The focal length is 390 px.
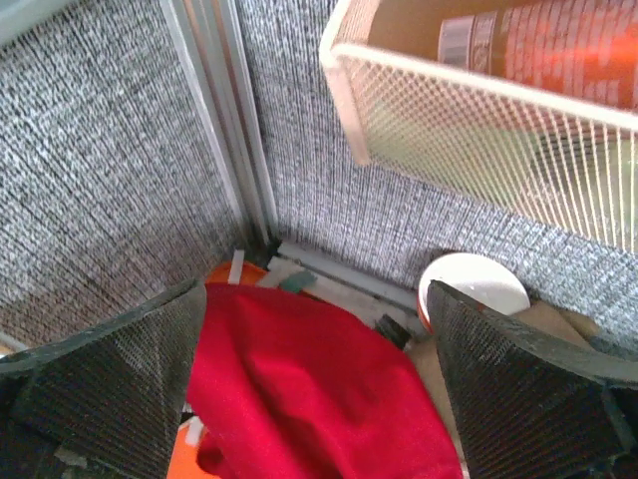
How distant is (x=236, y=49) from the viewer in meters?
0.36

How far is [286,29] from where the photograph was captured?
0.34 metres

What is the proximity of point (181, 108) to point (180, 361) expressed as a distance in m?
0.29

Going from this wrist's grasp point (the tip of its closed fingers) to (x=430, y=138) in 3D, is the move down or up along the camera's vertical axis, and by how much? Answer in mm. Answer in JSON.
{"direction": "up", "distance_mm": 55}

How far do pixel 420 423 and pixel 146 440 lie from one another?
0.943ft

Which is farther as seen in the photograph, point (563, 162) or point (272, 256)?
point (272, 256)

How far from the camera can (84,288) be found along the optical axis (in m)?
0.33

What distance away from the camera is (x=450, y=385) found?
125mm

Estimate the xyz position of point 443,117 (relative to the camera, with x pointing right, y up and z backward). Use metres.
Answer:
(0.040, 0.039, -0.124)

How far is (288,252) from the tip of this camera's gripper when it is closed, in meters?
0.42

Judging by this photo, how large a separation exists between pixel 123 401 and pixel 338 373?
297 millimetres

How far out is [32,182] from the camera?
10.22 inches

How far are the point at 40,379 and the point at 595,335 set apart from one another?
1.796ft

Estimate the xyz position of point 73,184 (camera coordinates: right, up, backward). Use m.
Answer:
(-0.182, 0.042, -0.287)

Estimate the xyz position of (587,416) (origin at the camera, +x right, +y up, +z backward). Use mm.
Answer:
(43, -28, -61)

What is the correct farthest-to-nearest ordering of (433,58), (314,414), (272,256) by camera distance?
1. (272,256)
2. (314,414)
3. (433,58)

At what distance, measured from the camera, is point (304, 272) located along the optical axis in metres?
0.52

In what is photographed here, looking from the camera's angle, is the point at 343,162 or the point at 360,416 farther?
the point at 343,162

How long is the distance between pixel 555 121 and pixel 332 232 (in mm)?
431

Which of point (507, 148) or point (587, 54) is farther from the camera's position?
point (507, 148)

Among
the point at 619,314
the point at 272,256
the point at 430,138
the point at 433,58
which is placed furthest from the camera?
the point at 272,256

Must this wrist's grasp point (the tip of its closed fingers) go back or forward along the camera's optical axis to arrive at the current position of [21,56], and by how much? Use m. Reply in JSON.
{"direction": "forward", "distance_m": 0.077}

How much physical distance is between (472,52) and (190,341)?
4.91 inches

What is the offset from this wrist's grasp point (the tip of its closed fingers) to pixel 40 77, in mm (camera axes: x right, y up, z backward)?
(-167, 119, -90)

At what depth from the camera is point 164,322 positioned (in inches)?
4.32

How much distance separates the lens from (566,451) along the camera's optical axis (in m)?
0.07

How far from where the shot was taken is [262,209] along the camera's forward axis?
1.729ft
